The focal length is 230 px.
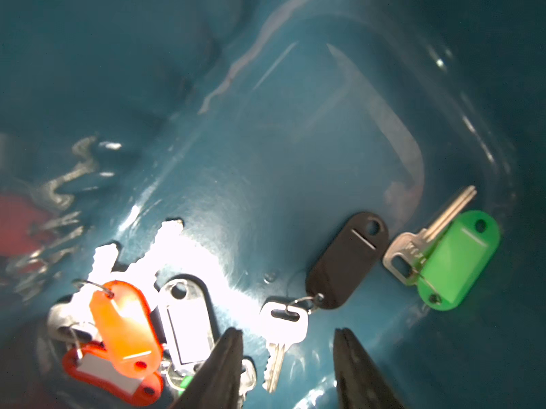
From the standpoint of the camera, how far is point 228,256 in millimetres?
108

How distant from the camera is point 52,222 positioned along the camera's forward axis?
3.19 inches

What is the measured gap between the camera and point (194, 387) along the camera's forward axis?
0.214ft

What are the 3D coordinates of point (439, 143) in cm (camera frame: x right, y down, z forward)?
(7.3, -2.5, 9.7)

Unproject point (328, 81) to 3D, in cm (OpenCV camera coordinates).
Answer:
(2.2, -4.6, 9.1)

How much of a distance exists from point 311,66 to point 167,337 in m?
0.131

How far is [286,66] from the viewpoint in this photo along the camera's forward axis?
90 millimetres

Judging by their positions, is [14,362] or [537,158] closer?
[537,158]

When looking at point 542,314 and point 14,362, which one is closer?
point 542,314

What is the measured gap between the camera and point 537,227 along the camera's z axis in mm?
90

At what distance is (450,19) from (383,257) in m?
0.089

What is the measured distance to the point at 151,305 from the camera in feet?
0.368

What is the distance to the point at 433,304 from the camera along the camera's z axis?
10.3 centimetres

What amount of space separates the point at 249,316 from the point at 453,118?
0.126 m

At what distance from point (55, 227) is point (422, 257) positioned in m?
0.149

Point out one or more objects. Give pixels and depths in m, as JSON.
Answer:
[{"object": "green-tagged key", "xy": [457, 261], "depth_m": 0.102}, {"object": "silver key", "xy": [285, 326], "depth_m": 0.116}, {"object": "white tag", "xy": [187, 322], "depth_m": 0.112}, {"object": "black tag", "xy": [348, 259], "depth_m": 0.106}]

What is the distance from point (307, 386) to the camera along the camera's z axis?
0.125m
